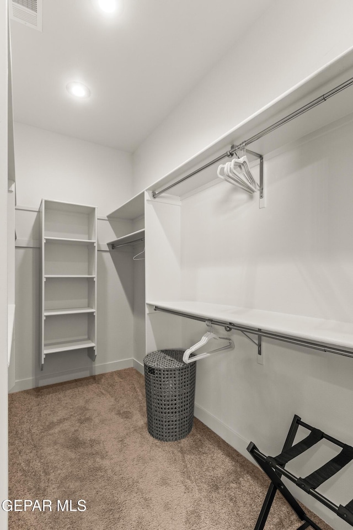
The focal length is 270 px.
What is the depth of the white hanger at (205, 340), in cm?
176.7
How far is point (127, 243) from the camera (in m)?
3.10
